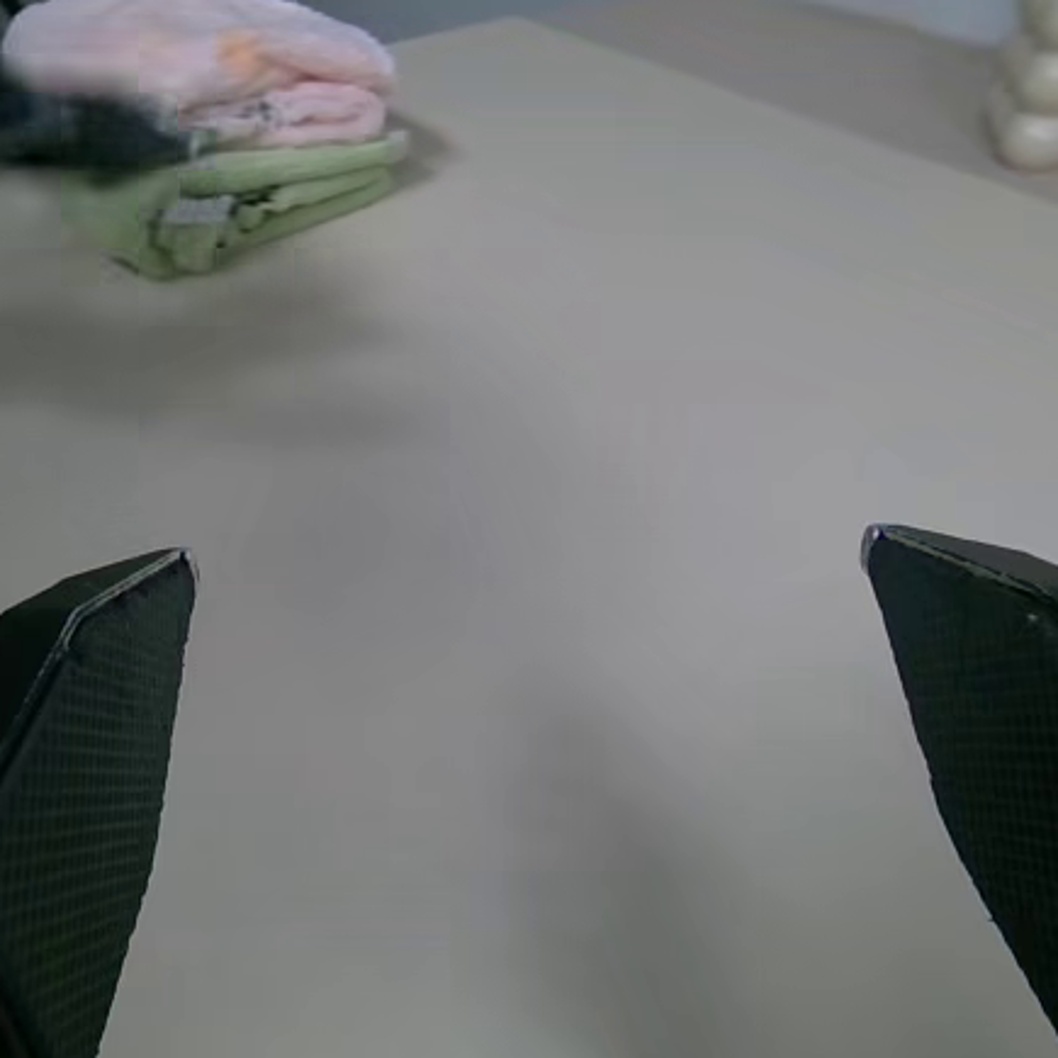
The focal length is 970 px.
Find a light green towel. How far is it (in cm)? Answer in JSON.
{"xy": [188, 217], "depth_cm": 42.1}
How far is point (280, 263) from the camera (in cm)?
44.2
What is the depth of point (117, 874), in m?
0.076
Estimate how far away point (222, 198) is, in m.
0.434
